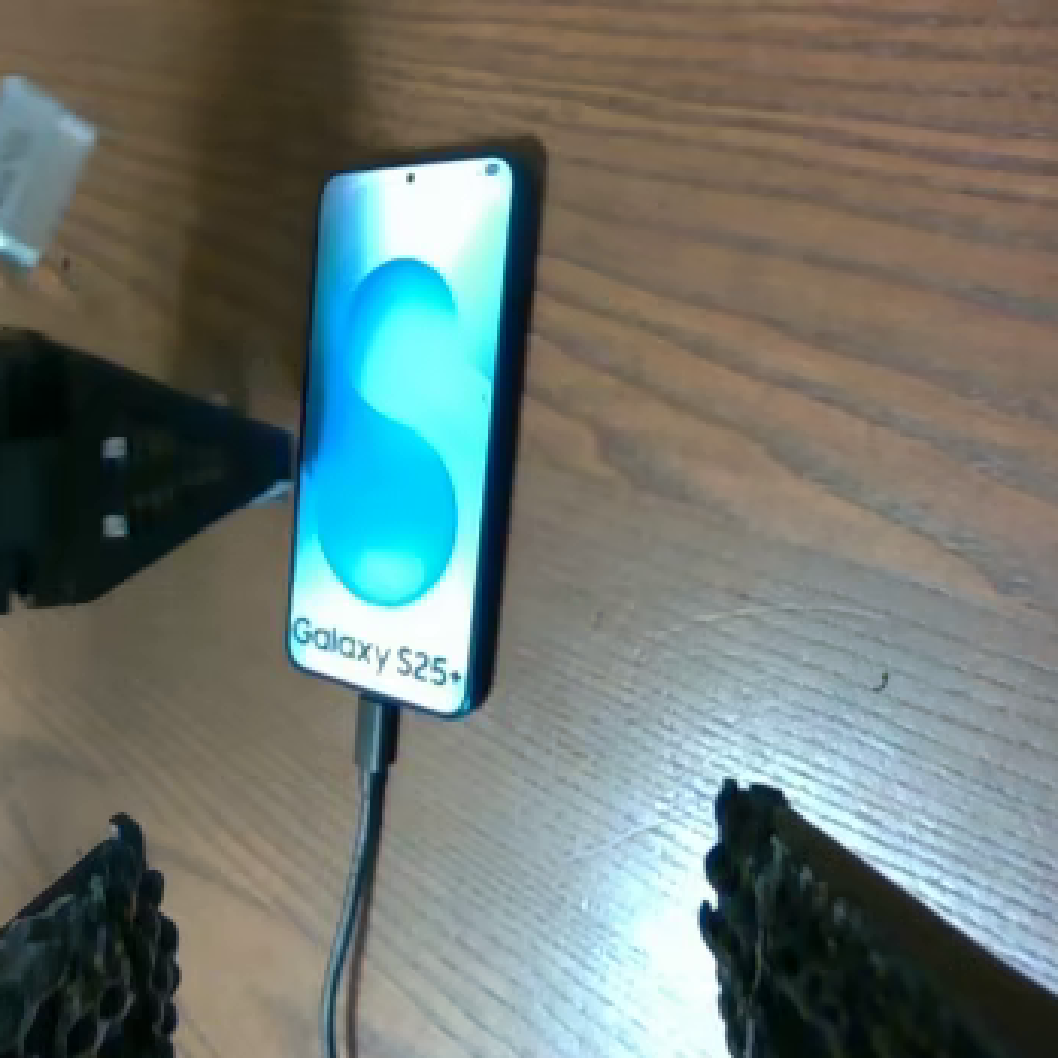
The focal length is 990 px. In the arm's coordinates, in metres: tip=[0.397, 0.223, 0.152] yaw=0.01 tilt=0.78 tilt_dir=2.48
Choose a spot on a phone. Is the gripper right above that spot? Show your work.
Phone: pixel (425, 259)
Spot straight below the gripper: (849, 711)
Gap right in the picture: about -0.107 m
Gap up in the picture: about 0.119 m
Picture right, in the arm's axes = (cos(yaw), sin(yaw)) = (cos(0.01), sin(0.01)) = (1.000, 0.010)
Picture up, in the arm's axes = (-sin(yaw), cos(yaw)) = (-0.010, 1.000)
Move = gap right * picture right + gap up * picture up = -0.107 * (1.000, 0.010) + 0.119 * (-0.010, 1.000) = (-0.108, 0.118) m
Goal = tip + move = (0.397, 0.223) + (-0.108, 0.118) = (0.289, 0.341) m
Distance to move = sqrt((-0.108)^2 + 0.118^2) = 0.160 m
Lined up (within 0.02 m)? 0.160 >= 0.02, so no
